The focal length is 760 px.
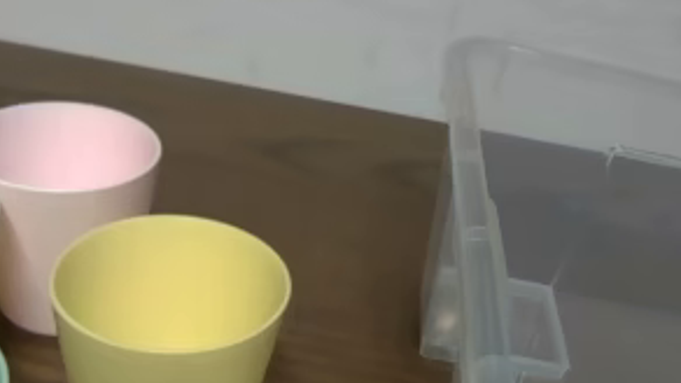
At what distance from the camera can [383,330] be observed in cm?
38.3

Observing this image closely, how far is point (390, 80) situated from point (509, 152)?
0.238 meters

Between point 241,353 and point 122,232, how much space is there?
7.1 cm

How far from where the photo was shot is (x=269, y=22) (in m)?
0.591

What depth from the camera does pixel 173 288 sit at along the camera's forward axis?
297 mm

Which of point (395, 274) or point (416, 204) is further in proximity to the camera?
point (416, 204)

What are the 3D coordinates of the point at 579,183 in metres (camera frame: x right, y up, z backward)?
(0.126, 0.004, -0.391)

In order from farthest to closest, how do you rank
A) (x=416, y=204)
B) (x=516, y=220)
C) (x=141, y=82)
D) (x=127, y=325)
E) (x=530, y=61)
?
1. (x=141, y=82)
2. (x=416, y=204)
3. (x=516, y=220)
4. (x=530, y=61)
5. (x=127, y=325)

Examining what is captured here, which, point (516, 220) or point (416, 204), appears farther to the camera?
point (416, 204)

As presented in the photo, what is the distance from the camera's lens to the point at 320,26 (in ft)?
1.937

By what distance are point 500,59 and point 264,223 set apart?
0.171 metres

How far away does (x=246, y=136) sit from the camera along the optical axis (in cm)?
54.2

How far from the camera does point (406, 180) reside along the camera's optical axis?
0.527 m

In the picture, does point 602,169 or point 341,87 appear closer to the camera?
point 602,169

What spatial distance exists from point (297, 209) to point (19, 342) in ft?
0.602

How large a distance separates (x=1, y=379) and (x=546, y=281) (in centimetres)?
30.2

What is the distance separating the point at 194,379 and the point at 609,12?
0.458 metres

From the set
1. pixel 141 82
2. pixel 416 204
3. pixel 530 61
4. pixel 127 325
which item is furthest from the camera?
pixel 141 82

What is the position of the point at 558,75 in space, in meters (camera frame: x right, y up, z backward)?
(0.106, 0.056, -0.363)

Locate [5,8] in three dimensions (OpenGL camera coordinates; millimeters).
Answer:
(-252, 138, -602)

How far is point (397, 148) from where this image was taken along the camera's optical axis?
0.568 metres

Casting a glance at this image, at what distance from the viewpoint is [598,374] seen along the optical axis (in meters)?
0.373

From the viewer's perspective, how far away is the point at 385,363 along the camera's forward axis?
362 mm
